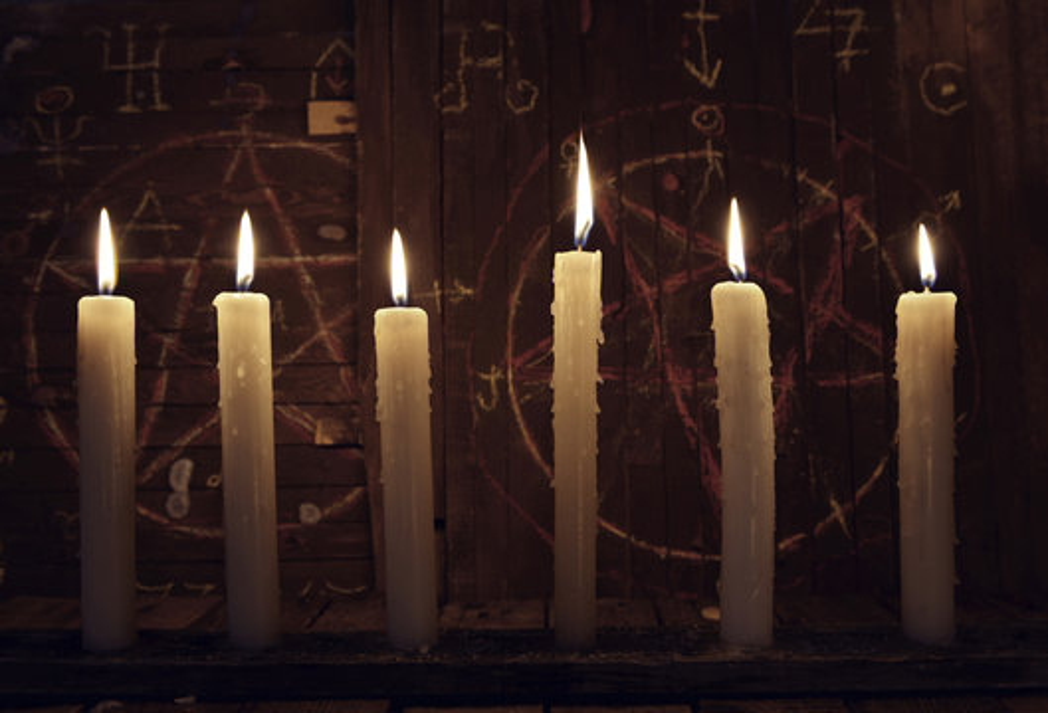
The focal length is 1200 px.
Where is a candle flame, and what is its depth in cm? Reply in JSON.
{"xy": [583, 197], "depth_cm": 51.2}
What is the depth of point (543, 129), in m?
0.77
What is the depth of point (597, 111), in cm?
76.6
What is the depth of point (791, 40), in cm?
76.5
